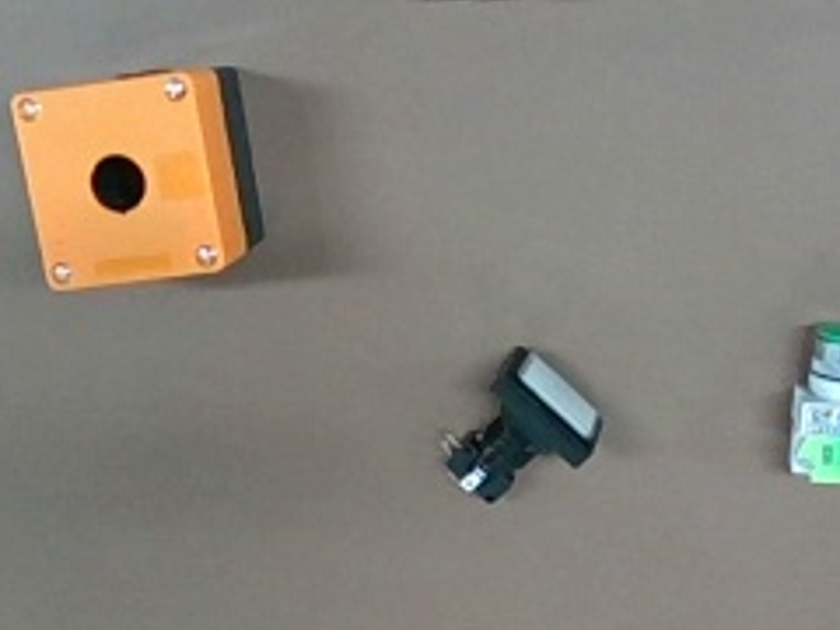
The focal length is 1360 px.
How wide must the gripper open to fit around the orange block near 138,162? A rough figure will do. About 0.09m
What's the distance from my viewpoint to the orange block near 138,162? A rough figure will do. About 0.51m
